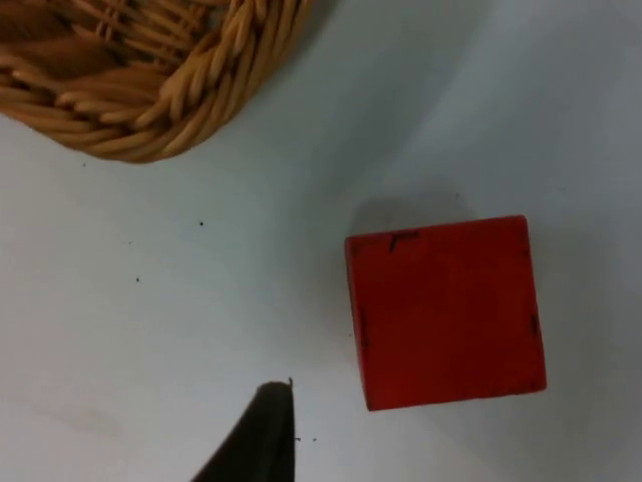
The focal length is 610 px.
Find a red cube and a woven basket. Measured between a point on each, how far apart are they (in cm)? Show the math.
Red cube: at (446, 310), depth ≈ 16.6 cm
Woven basket: at (150, 89), depth ≈ 17.8 cm
Offset across the image ≈ 10.4 cm
Depth offset = 17.8 - 16.6 = 1.2 cm
Straight-line distance = √(offset across the image² + depth offset²) = √(10.4² + 1.2²) = 10.5 cm
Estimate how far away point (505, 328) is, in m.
0.17
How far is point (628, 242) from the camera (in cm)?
21.5
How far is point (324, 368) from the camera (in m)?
0.21
